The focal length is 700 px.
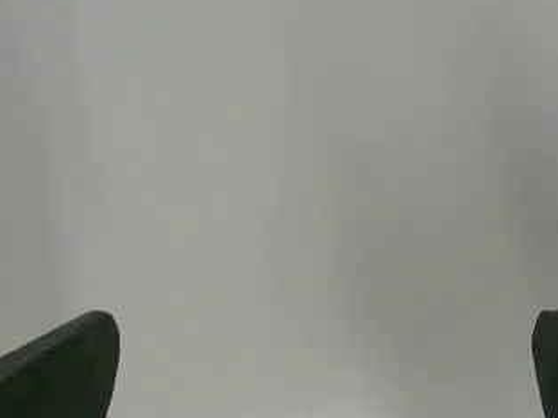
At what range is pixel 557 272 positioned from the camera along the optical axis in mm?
288

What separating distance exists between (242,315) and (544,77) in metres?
0.196

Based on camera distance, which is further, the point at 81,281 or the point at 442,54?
the point at 81,281

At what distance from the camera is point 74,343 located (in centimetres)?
12.7

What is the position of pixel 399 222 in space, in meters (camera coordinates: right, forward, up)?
(0.058, 0.332, -0.007)

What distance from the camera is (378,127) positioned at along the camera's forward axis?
34.3 cm

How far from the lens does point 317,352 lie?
0.353 meters

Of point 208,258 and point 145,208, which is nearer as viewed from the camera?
point 208,258

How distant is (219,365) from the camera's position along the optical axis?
388mm

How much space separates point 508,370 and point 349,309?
0.084 metres

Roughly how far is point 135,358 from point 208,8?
0.211 metres

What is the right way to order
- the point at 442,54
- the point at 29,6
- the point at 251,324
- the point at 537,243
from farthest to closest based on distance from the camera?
the point at 29,6 → the point at 251,324 → the point at 442,54 → the point at 537,243

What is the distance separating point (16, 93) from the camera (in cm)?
51.0

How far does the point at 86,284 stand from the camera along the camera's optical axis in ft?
1.491

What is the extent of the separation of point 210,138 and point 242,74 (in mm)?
41

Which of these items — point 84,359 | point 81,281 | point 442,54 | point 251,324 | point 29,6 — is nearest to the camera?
point 84,359

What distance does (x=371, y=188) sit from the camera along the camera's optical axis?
343 millimetres

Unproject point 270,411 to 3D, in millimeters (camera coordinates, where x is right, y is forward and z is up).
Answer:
(-4, 366, -106)

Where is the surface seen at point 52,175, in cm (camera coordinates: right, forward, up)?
(-15.0, 48.2, 2.2)

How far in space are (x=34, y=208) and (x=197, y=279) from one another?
15.3cm

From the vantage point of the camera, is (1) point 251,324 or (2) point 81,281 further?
(2) point 81,281

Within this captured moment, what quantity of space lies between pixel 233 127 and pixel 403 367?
0.162m

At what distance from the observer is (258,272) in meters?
0.378
